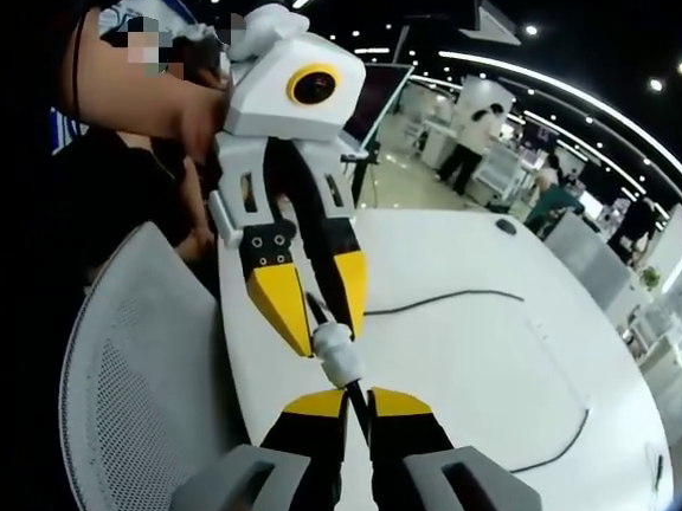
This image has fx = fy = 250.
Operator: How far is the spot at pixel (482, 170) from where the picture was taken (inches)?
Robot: Close to 99.7 in.
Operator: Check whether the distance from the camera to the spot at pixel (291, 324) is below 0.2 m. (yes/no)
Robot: Yes.
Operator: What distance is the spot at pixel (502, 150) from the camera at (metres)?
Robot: Close to 2.272 m.
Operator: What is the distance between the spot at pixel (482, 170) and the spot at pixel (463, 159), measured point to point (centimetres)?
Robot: They're about 75.9 cm apart.
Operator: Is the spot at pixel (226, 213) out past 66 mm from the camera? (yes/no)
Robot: Yes.
